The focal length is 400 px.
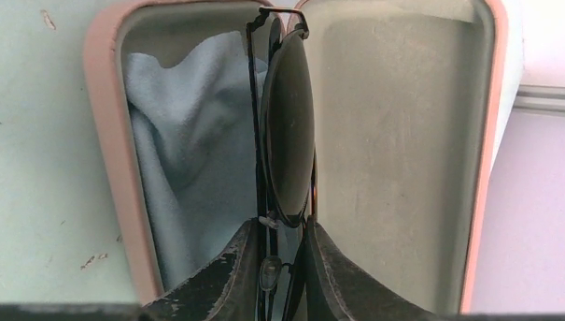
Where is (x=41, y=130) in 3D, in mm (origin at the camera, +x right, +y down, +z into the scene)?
(-61, -7, 103)

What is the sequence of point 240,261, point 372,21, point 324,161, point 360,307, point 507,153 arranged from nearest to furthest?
1. point 360,307
2. point 240,261
3. point 372,21
4. point 324,161
5. point 507,153

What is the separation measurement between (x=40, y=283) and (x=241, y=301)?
2.54 inches

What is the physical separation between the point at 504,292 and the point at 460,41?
0.500 metres

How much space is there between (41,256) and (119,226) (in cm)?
2.3

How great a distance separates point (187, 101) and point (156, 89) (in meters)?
0.012

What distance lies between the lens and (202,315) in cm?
6.6

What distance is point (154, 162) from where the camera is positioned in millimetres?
111

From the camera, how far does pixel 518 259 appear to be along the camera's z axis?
514 millimetres

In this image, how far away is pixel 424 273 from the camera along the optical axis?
0.480ft

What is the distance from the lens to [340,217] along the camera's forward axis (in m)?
0.159

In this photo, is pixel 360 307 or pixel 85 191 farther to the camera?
pixel 85 191

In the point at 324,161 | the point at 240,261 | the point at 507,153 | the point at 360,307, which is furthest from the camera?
the point at 507,153

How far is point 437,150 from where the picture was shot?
0.415 feet

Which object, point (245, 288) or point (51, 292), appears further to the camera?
point (51, 292)

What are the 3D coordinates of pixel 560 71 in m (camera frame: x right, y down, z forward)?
(0.374, -0.119, 0.540)

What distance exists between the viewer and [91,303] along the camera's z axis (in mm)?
121

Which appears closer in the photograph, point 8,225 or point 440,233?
point 8,225

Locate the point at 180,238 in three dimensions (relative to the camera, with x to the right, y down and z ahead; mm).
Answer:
(-32, 24, 124)

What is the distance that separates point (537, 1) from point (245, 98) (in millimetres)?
472

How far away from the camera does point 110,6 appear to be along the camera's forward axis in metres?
0.109

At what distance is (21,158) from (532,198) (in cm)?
59.9

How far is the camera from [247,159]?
149mm
